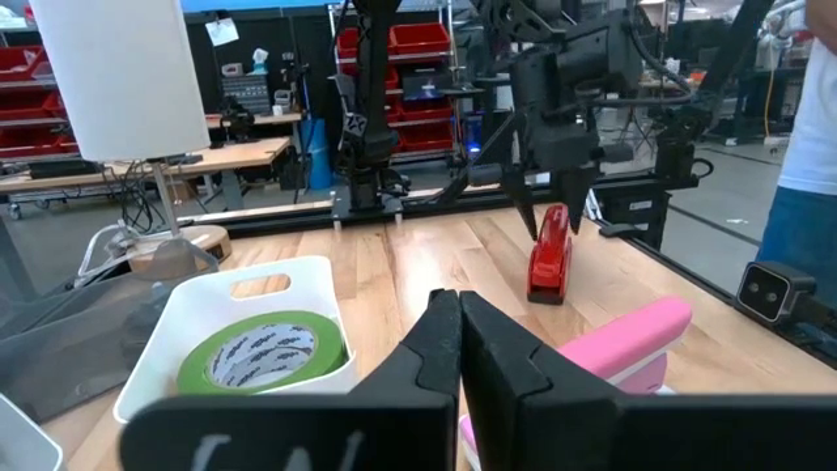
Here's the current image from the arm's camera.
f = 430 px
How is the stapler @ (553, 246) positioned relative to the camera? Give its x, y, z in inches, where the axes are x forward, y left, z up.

[18.8, -5.9, -0.3]

